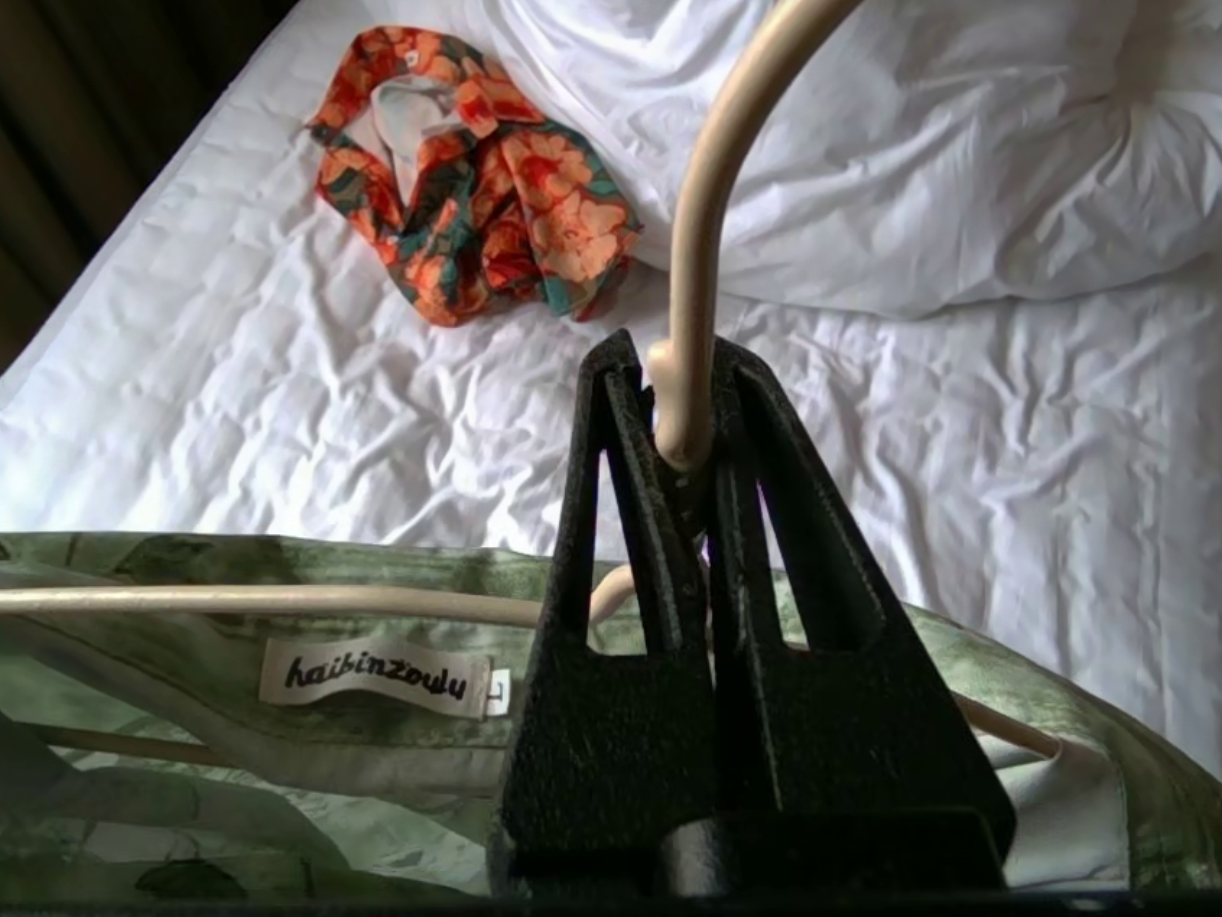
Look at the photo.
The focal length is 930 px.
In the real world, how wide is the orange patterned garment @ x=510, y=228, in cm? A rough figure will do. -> approximately 23 centimeters
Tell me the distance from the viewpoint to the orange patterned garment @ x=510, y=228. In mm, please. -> approximately 899 millimeters
